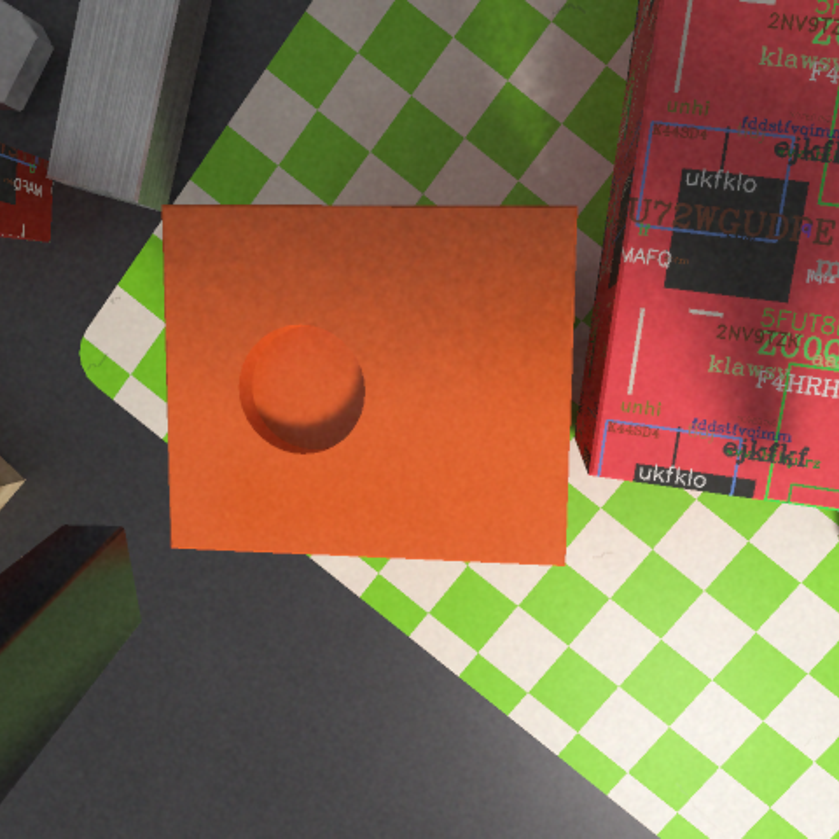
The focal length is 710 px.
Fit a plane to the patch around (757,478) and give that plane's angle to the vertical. 90 deg
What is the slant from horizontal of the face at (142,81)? 0 deg
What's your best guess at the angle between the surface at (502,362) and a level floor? 0 deg
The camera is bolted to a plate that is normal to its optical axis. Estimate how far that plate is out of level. 11 deg
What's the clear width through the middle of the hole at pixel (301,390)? 0.02 m
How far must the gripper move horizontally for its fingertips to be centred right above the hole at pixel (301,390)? 0.04 m
